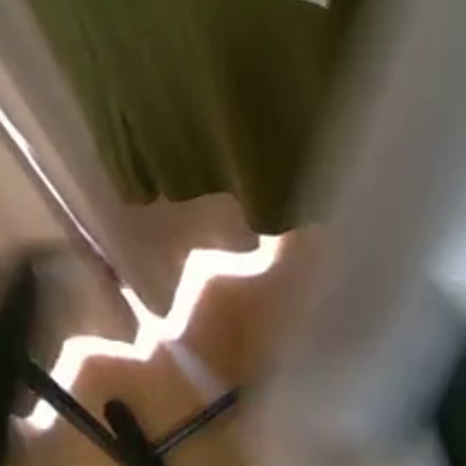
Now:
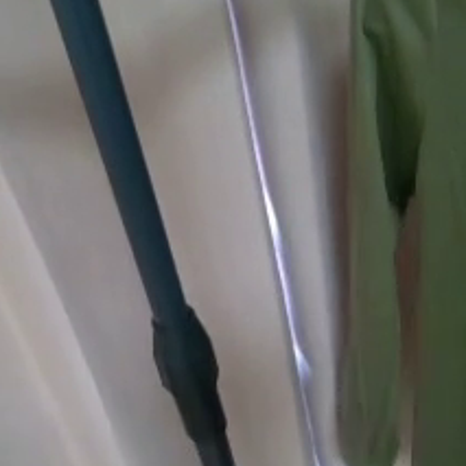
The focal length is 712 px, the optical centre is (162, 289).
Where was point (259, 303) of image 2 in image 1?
out of view
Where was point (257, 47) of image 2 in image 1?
out of view
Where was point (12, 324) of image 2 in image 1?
out of view
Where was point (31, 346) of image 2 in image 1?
out of view
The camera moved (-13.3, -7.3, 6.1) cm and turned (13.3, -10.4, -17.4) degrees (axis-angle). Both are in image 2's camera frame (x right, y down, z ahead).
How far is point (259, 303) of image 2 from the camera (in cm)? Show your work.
Same point in image 1: out of view, so can't triangulate
Depth ~ 69.6 cm
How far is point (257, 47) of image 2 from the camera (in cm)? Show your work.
Same point in image 1: out of view, so can't triangulate
Depth ~ 52.2 cm
